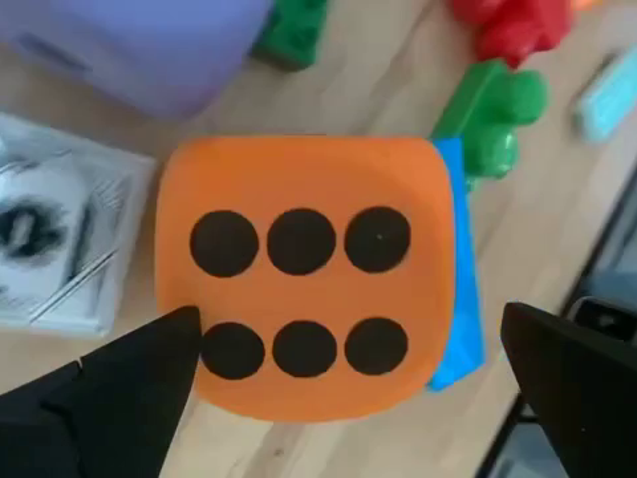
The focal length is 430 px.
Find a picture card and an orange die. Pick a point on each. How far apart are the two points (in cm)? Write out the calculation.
Picture card: at (0, 227), depth ≈ 13.3 cm
Orange die: at (305, 271), depth ≈ 10.8 cm
Offset in the image plane ≈ 9.6 cm
Depth offset = 13.3 - 10.8 = 2.5 cm
Total distance = √(offset in the image plane² + depth offset²) = √(9.6² + 2.5²) = 9.9 cm
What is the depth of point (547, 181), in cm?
28.6
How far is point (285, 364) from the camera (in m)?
0.113
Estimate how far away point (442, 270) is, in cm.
10.8
